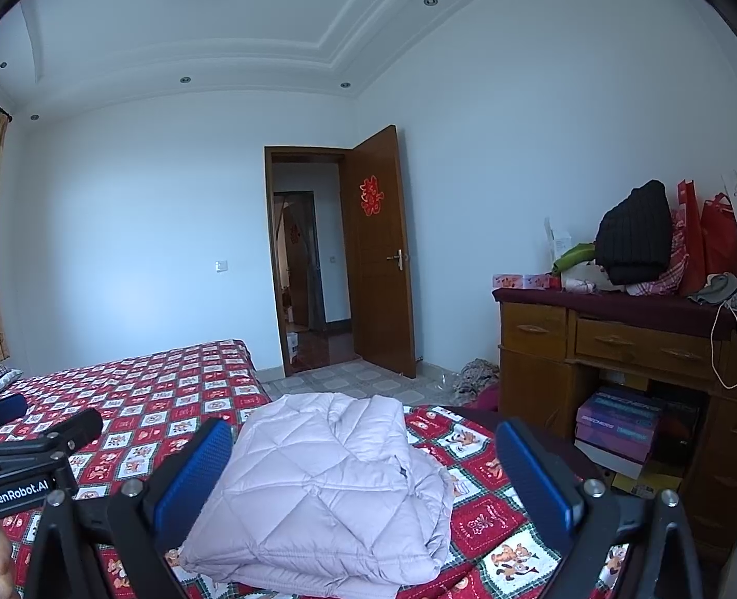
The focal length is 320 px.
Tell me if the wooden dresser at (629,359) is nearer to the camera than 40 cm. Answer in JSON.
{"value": false}
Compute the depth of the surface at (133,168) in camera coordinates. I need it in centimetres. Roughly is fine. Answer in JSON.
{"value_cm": 190}
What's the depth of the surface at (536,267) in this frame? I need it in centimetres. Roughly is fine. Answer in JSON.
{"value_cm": 146}
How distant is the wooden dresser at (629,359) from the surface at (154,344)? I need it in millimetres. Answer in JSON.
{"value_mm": 2774}
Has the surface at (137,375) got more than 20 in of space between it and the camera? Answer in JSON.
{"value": true}
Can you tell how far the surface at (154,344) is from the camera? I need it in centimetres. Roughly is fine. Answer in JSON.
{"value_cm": 206}
